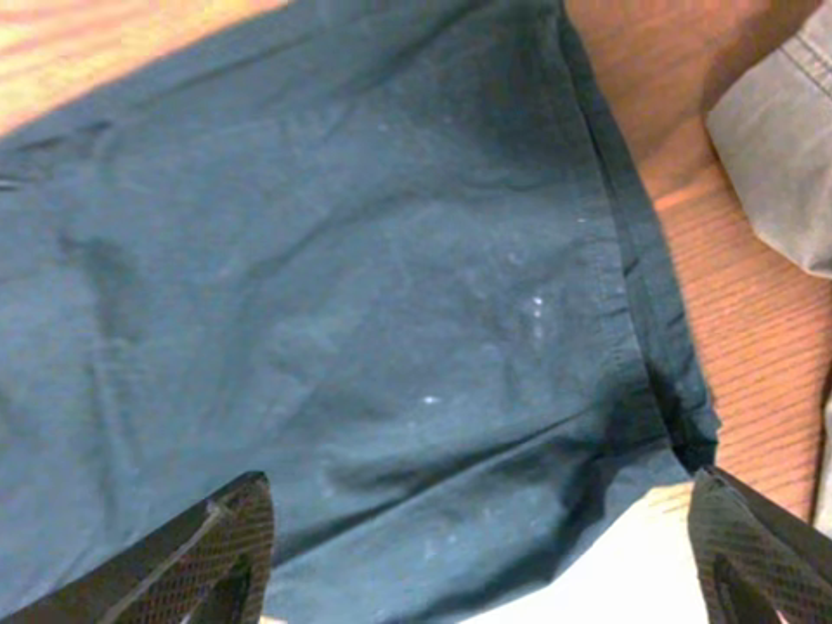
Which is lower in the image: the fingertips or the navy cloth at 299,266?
the fingertips
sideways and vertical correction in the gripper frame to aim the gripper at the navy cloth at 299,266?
left by 9.0 cm and down by 2.6 cm
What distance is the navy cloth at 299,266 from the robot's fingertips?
21.5 cm
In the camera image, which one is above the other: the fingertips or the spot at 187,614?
the fingertips
